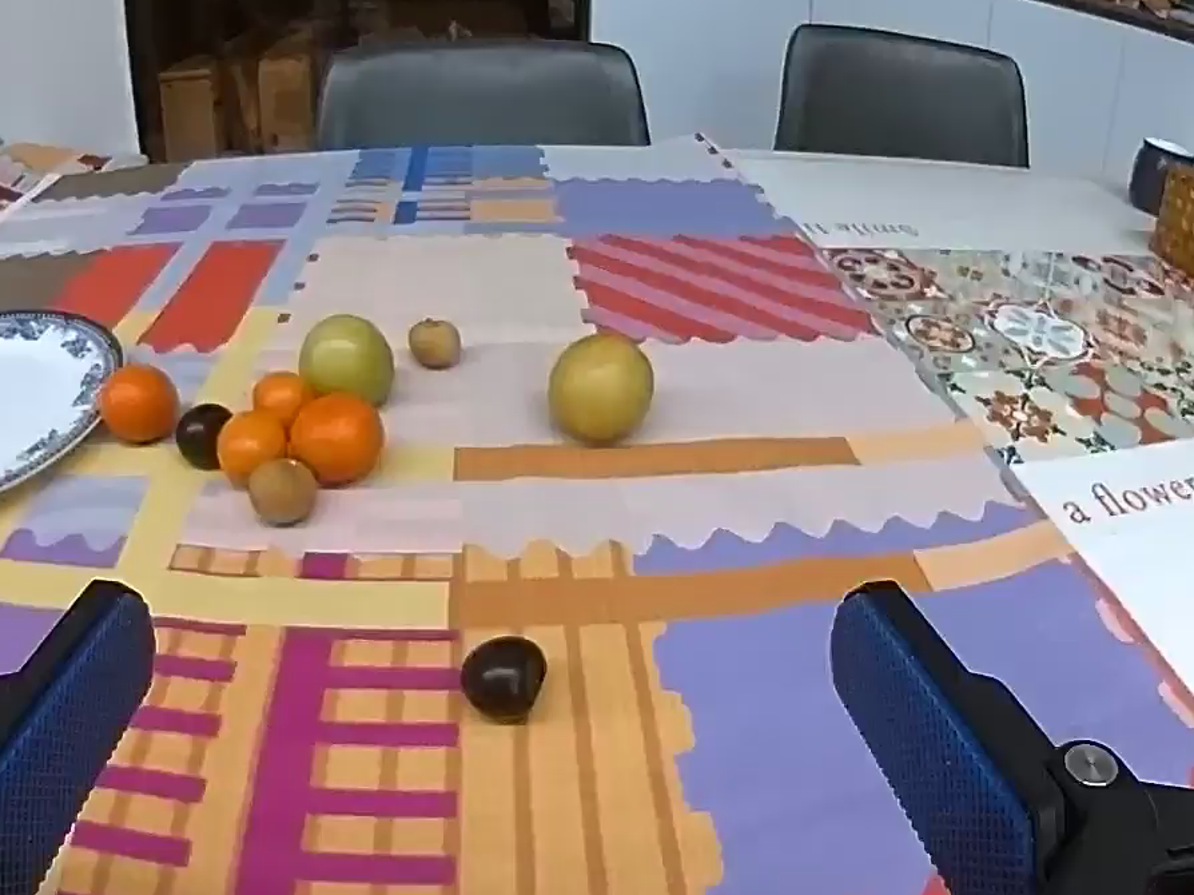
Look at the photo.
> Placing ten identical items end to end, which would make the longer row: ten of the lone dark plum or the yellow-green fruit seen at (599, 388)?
the yellow-green fruit
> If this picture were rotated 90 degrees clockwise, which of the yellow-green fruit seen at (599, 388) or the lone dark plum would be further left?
the lone dark plum
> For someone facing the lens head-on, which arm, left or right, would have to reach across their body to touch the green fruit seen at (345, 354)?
left
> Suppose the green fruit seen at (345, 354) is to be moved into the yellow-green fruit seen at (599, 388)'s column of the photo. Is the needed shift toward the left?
no
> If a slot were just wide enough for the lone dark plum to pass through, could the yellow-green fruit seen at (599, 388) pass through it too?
no
